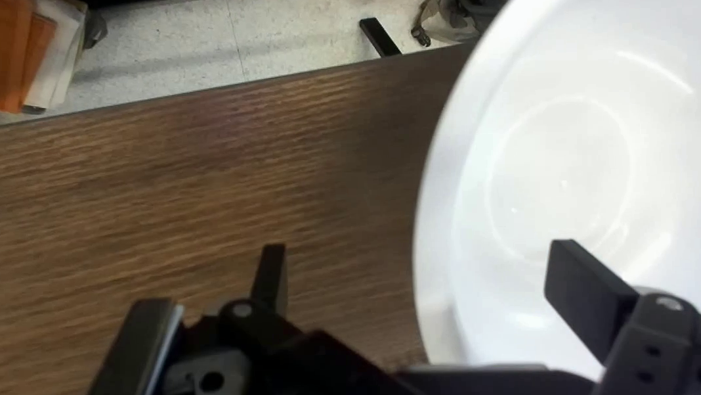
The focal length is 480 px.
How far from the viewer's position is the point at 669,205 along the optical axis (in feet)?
0.697

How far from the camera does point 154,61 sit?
2.677 ft

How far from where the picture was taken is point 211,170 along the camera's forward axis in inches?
7.39

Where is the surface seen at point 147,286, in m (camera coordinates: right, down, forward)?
(-0.081, 0.036, 0.190)

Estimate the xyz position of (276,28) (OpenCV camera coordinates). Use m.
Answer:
(-0.132, -0.302, 0.862)

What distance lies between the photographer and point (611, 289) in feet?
0.428

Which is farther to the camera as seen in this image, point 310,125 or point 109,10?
point 109,10

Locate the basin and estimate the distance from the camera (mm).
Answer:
(546, 162), 203 mm

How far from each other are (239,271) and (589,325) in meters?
0.129

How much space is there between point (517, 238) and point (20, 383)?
0.684 ft

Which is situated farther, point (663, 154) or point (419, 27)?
point (419, 27)

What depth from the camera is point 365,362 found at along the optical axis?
0.090 metres

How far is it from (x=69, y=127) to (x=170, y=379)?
12.1 cm

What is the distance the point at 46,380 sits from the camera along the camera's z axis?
0.186m

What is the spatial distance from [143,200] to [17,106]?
2.056ft

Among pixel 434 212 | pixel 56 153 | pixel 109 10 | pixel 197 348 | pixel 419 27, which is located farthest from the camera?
pixel 419 27

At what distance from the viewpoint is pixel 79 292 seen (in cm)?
18.3

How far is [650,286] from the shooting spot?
0.213 meters
